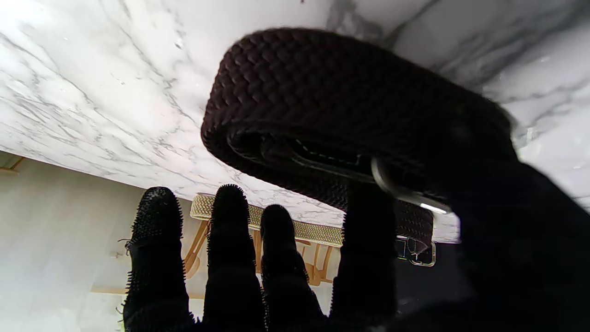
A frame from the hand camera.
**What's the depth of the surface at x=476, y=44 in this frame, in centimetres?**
Somewhere near 7.3 cm.

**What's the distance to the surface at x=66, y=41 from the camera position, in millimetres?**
About 105 mm from the camera.

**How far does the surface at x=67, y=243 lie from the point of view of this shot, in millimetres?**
The surface at x=67, y=243 sits about 415 mm away.

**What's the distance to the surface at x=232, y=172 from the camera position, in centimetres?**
About 25.1 cm.

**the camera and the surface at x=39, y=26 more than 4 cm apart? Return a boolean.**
true

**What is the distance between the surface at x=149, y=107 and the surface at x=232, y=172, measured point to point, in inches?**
4.4 in or so.

